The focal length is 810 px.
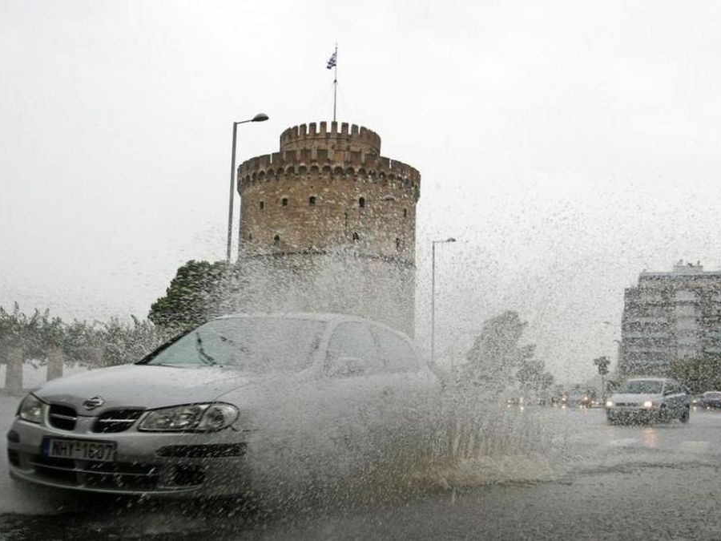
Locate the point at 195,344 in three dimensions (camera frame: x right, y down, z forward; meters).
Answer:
(-1.26, 0.56, 6.17)

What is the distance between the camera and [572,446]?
11088mm

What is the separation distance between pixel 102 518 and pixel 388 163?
47183mm

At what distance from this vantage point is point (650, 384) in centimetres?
2220

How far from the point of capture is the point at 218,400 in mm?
4698

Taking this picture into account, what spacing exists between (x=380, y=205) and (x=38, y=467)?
165 feet

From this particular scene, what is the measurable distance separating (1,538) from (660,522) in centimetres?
389

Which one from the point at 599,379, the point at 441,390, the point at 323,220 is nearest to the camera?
the point at 441,390

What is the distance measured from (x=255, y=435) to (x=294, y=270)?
144 feet

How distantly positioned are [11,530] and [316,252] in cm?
4547

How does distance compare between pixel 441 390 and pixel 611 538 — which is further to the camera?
pixel 441 390

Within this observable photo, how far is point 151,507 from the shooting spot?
4678mm

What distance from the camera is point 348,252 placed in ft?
148

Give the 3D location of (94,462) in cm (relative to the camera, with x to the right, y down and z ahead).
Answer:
(-149, 107, 453)

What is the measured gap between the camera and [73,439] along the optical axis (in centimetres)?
463

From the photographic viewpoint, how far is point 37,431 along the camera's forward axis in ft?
15.8

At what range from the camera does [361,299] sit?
31.6 feet

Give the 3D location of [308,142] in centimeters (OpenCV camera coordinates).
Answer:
(-329, -802, 5093)

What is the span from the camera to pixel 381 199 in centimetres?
5289

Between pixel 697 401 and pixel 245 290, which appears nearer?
pixel 245 290

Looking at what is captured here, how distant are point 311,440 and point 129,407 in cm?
119

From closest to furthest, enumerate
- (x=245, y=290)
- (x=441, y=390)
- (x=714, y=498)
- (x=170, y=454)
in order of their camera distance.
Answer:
(x=170, y=454) → (x=714, y=498) → (x=441, y=390) → (x=245, y=290)

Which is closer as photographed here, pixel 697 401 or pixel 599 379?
pixel 697 401
